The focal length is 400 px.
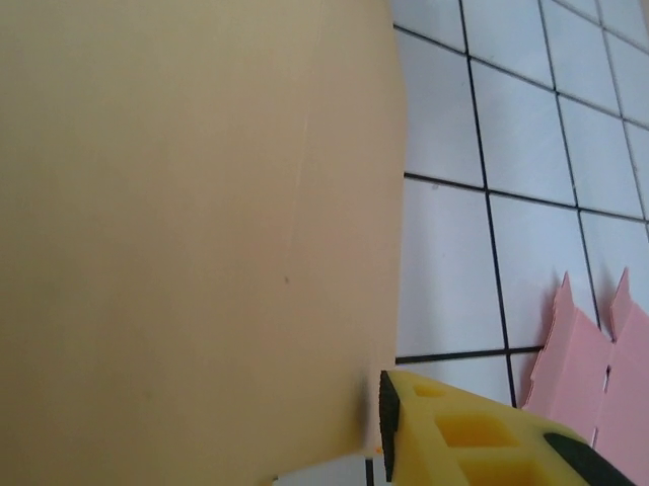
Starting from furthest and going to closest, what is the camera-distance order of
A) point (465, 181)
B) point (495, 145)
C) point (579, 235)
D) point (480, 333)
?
point (579, 235)
point (495, 145)
point (465, 181)
point (480, 333)

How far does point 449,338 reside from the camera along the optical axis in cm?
21.4

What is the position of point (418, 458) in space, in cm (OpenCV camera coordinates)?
(1.5, 3.4, 6.3)

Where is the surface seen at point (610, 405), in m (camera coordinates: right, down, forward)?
(0.192, 0.106, 0.266)

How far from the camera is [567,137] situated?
31.6 centimetres

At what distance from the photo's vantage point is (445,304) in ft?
0.72

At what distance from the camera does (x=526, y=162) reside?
28.2 cm

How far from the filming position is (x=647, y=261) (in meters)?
0.33

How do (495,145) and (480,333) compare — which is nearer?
(480,333)

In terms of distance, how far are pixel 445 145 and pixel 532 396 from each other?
158 millimetres

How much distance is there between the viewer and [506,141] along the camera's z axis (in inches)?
10.88

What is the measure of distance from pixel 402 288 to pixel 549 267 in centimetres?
12.8

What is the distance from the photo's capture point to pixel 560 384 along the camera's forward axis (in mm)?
246

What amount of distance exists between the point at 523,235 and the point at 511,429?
0.744 feet

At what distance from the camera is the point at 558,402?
241 millimetres

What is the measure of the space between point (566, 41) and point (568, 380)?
291mm

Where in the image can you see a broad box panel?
(193,223)

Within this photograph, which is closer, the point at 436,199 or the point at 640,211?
the point at 436,199
